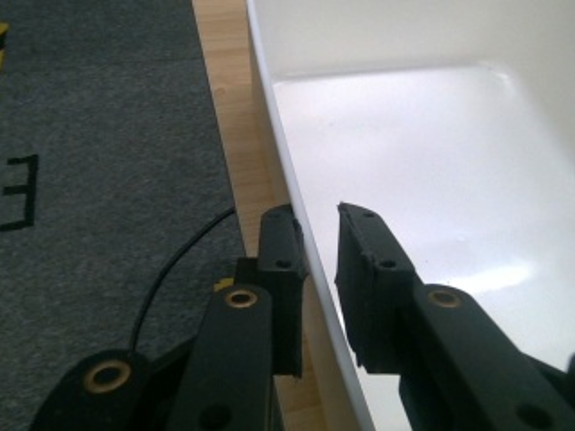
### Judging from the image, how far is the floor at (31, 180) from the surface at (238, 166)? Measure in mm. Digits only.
866

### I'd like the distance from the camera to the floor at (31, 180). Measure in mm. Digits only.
876

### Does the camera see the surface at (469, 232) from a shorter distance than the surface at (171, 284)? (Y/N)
Y

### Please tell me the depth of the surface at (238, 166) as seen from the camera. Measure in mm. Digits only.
219

